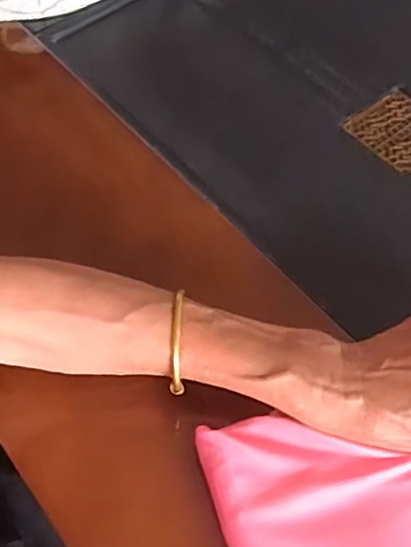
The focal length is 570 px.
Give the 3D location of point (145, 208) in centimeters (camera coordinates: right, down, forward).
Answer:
(-4.9, -4.8, 43.9)

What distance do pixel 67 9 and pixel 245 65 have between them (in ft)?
0.61

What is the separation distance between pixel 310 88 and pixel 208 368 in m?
0.34

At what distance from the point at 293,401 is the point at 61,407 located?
168mm

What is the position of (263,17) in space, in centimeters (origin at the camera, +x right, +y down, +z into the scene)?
(5.4, -25.8, 60.7)

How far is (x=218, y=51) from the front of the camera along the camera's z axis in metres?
0.59

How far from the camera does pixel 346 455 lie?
0.33 metres

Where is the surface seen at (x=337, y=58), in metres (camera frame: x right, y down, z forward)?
(0.119, -0.198, 0.563)

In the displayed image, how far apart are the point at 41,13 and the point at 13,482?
456 millimetres

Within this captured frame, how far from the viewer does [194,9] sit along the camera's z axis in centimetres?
61.6

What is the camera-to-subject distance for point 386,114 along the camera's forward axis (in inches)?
20.95

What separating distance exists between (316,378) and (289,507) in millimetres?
71

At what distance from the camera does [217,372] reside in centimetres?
31.3

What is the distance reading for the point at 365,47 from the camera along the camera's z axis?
0.56m

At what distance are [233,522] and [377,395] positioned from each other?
103 mm

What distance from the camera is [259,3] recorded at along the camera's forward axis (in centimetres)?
62.0

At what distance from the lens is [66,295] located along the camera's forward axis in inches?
11.75

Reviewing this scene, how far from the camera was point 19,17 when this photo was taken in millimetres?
567
